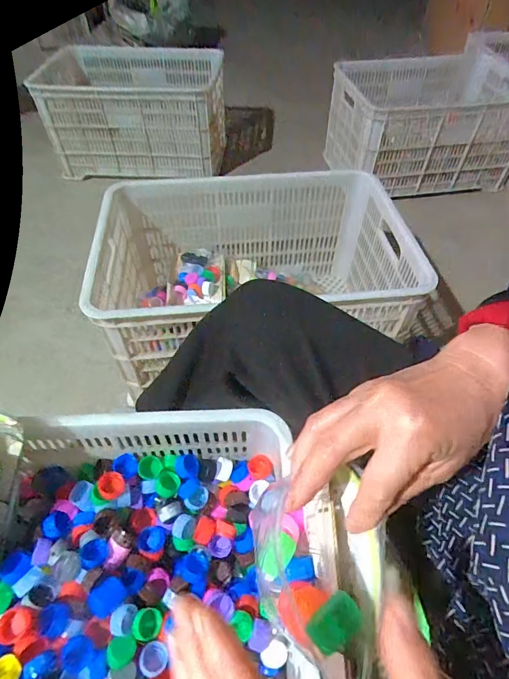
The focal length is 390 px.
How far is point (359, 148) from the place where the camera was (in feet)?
4.24

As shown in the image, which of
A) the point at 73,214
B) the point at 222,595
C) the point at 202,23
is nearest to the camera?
the point at 222,595

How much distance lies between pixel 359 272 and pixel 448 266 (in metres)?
0.68

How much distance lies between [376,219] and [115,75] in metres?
1.30

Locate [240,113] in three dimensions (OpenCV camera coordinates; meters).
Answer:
(-0.057, -0.903, 1.568)

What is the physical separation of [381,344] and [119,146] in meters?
1.26

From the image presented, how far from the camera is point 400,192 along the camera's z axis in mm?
1334

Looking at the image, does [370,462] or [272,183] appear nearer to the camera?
[370,462]

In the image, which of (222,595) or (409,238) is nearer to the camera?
(222,595)

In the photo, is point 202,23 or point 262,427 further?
point 202,23

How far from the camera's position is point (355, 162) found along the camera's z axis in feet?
4.43

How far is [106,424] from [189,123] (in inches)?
44.09

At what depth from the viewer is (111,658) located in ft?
1.50

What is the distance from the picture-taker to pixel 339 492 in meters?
0.29

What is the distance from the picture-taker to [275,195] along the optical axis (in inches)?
36.01

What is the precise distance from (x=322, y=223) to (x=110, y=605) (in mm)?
885

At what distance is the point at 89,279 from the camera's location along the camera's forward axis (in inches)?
25.55

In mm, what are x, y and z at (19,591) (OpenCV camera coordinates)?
(-278, 298, 464)

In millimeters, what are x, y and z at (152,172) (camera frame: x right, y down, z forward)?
(-365, -597, 1403)

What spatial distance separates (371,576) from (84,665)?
0.41m

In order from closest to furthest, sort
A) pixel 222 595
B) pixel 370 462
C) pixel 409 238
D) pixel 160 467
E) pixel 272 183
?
pixel 370 462 → pixel 222 595 → pixel 160 467 → pixel 409 238 → pixel 272 183

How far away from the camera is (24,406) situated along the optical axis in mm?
762

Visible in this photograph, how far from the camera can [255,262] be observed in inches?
41.08
